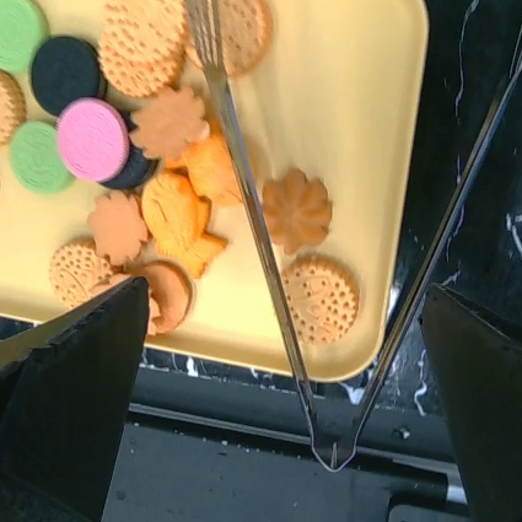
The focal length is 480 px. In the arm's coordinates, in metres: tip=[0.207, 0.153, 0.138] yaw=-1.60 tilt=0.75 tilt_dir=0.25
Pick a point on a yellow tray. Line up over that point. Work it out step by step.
Yellow tray: pixel (328, 105)
Spot straight below the gripper: (338, 233)
Error right in the picture: about -0.005 m
Error up in the picture: about 0.069 m
Picture right, in the arm's axes = (cos(yaw), sin(yaw)) = (cos(-1.60), sin(-1.60)) = (-0.029, -1.000)
Picture up, in the arm's axes = (-sin(yaw), cos(yaw)) = (1.000, -0.029)
Move = error right * picture right + error up * picture up = -0.005 * (-0.029, -1.000) + 0.069 * (1.000, -0.029) = (0.069, 0.003) m
New position = tip + move = (0.207, 0.153) + (0.069, 0.003) = (0.276, 0.156) m
Length of the move = sqrt(0.069^2 + 0.003^2) = 0.069 m
Lined up before moving (within 0.02 m)? 0.069 >= 0.02, so no
